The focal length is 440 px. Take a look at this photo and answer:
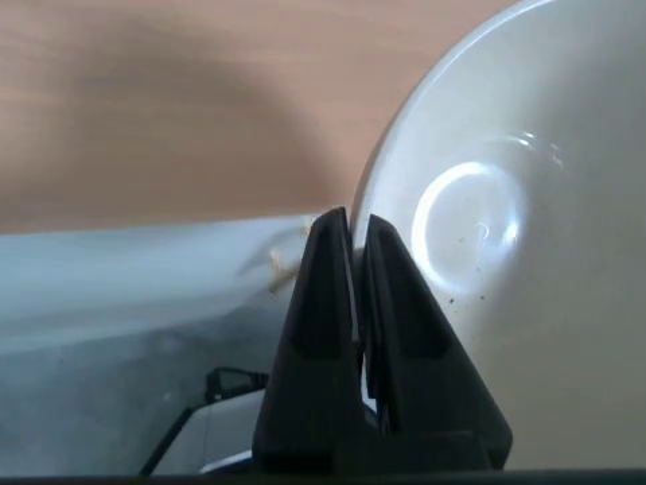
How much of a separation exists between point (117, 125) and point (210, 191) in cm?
4.8

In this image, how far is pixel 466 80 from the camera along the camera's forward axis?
133mm

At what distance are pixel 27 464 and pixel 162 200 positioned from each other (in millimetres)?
803

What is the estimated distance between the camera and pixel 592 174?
0.541 feet

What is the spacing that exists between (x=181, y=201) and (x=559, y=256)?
15.7 centimetres

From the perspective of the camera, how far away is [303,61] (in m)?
0.25

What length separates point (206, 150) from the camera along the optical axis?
0.21 metres

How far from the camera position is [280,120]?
0.23m

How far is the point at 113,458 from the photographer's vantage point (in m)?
0.79

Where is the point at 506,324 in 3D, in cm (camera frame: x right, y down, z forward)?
(7.2, 3.2, 17.1)

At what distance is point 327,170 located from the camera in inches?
9.15

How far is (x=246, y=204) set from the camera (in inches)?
8.06

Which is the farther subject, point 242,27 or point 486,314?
point 242,27

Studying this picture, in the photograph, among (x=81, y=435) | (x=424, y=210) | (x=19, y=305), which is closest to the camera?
(x=424, y=210)

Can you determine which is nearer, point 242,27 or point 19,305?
point 242,27

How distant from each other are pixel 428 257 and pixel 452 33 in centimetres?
24.2

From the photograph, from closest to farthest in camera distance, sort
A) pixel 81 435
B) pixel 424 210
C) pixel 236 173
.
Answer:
1. pixel 424 210
2. pixel 236 173
3. pixel 81 435

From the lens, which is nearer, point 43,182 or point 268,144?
point 43,182

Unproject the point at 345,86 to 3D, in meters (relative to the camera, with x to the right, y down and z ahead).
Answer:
(0.013, -0.092, 0.261)

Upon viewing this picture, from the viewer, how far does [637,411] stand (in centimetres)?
14.2

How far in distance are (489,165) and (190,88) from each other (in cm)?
14.4

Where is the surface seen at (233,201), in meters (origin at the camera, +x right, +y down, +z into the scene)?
(-0.041, -0.019, 0.202)

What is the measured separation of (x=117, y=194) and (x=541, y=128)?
0.549 ft
